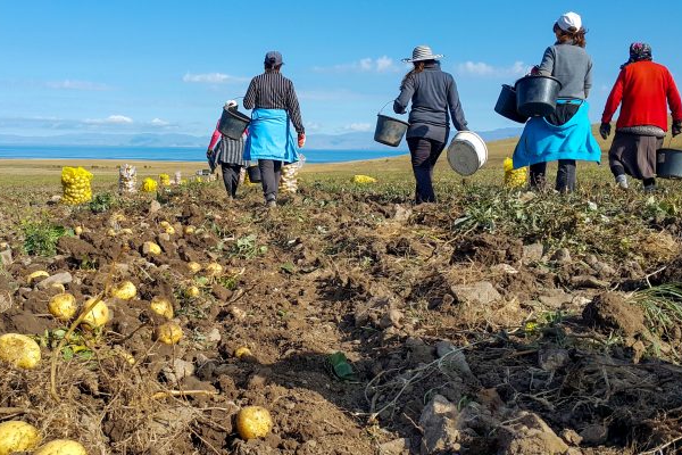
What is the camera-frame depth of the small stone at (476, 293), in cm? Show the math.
Edges: (455, 297), (498, 291)
True size across the line of sight ≈ 26.2 cm
Size in pixels = √((498 - 455)² + (297 - 291)²) = 43 px
Focal length ≈ 740 px
Depth = focal length × true size / size in pixels = 740 × 26.2 / 43 = 450.9 cm
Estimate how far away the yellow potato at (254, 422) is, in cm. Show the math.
Edges: (235, 422), (272, 422)
True size across the line of sight ≈ 15.9 cm
Size in pixels = 272 - 235 = 37 px
Depth = focal length × true size / size in pixels = 740 × 15.9 / 37 = 318.0 cm
